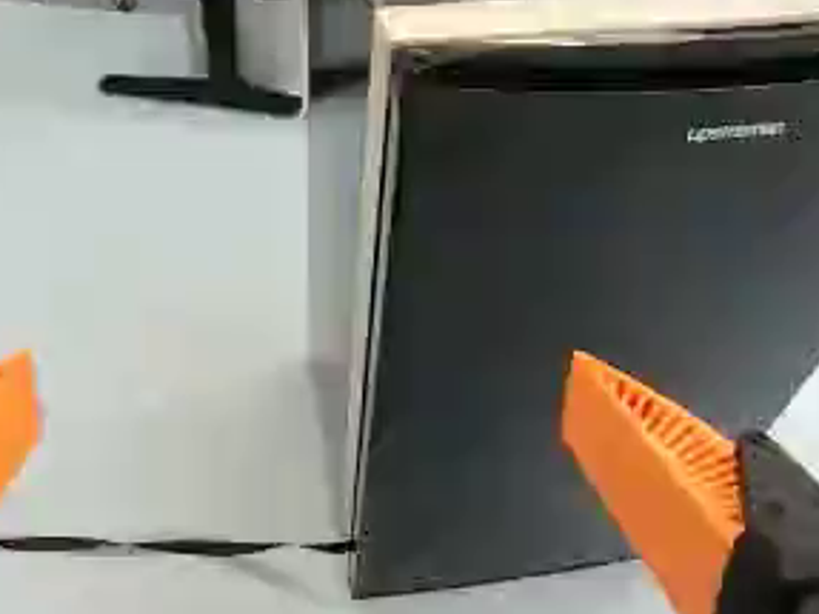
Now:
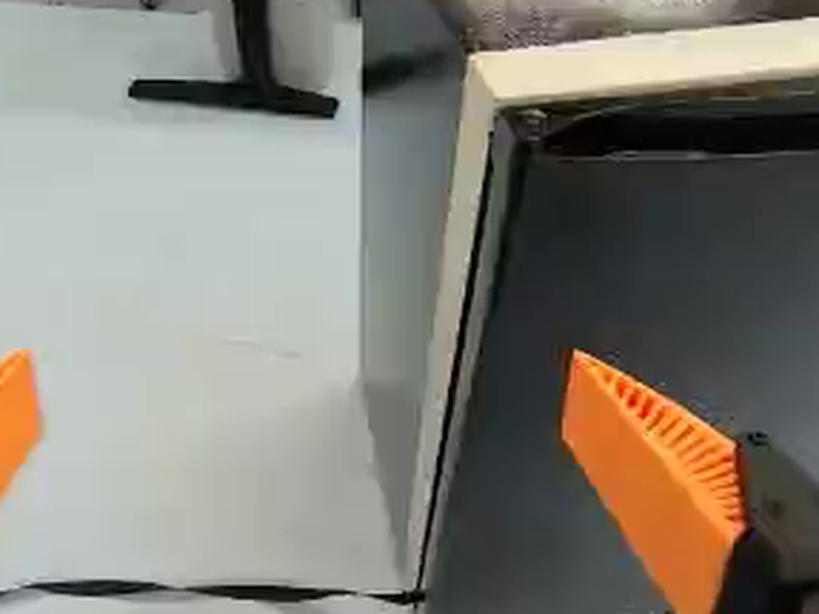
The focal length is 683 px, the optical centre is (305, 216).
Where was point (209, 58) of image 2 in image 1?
[179, 57]
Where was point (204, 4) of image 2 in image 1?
[175, 5]
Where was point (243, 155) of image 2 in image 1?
[209, 148]
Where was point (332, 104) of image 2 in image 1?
[296, 102]
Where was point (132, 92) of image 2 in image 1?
[103, 87]
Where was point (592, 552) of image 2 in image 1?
[507, 493]
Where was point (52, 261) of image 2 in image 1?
[18, 242]
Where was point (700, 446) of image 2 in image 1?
on the gripper
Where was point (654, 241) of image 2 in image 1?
[529, 172]
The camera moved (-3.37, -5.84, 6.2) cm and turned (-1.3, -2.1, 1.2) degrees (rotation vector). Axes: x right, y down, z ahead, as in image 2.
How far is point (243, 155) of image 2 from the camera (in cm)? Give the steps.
Match in image 1: (209, 148)
Lens distortion: small
Without the rotation = (209, 148) rotated by (1.3, 2.1, -1.2) degrees = (233, 134)
Disparity in y = 134 − 155 = -21 px
Pixels from centre = 134 − 216 = -82 px
Depth = (focal length × move down − pixels from centre × move ahead) / disparity = (683 × (-5.84) − (-82) × 6.2) / (-21) = (-3988.72 − (-508.4)) / (-21) = -3480.32 / (-21) = 165.7 cm
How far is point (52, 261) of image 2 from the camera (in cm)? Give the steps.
Match in image 1: (18, 242)
Lens distortion: small
Without the rotation = (18, 242) rotated by (1.3, 2.1, -1.2) degrees = (48, 232)
Disparity in y = 232 − 261 = -29 px
Pixels from centre = 232 − 216 = 16 px
Depth = (focal length × move down − pixels from centre × move ahead) / disparity = (683 × (-5.84) − 16 × 6.2) / (-29) = (-3988.72 − 99.2) / (-29) = -4087.92 / (-29) = 141.0 cm
